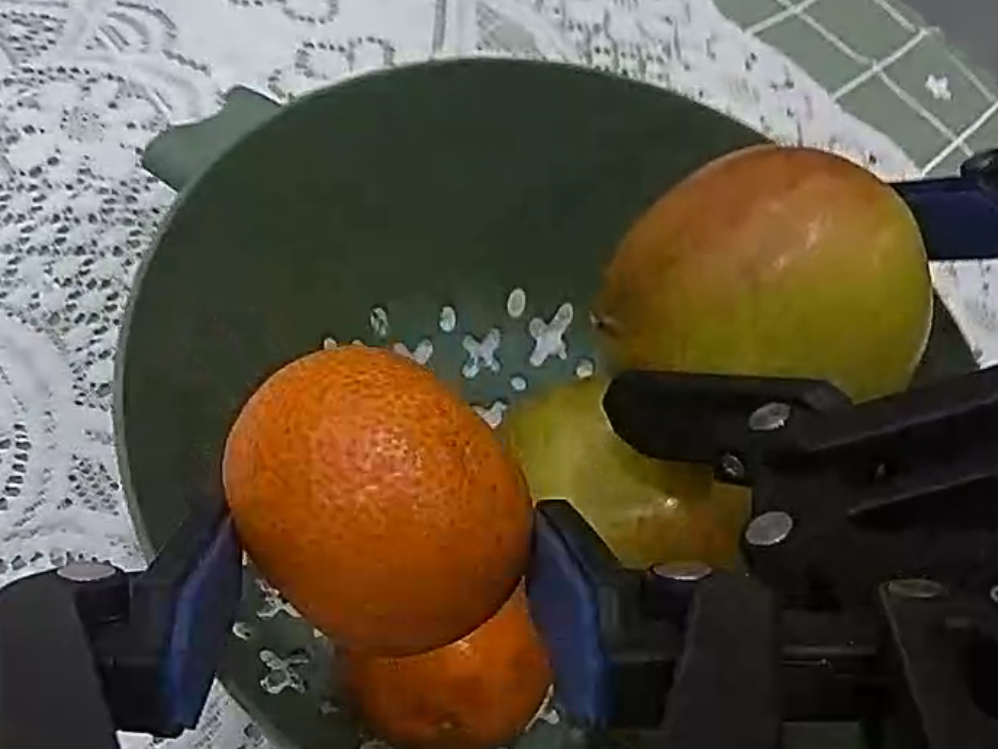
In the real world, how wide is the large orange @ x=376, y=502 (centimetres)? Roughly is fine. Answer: Probably around 4 centimetres.
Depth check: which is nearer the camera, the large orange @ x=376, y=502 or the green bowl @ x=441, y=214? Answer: The large orange is in front.
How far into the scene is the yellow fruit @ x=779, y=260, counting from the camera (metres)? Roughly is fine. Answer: Somewhere near 0.20 metres.
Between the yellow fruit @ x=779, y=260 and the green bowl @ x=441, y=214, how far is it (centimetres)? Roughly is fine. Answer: Roughly 11 centimetres.
